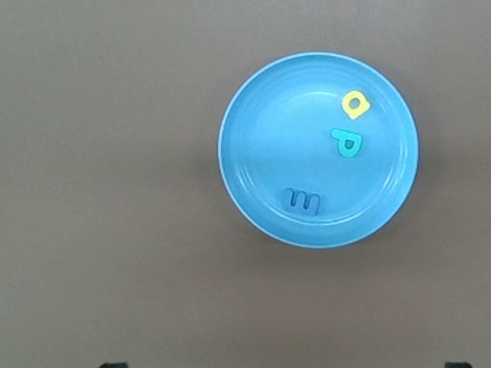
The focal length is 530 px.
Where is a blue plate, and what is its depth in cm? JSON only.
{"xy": [320, 140], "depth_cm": 54.0}
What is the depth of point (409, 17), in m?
0.52
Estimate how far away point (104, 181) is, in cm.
56.1
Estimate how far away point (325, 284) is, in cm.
58.4
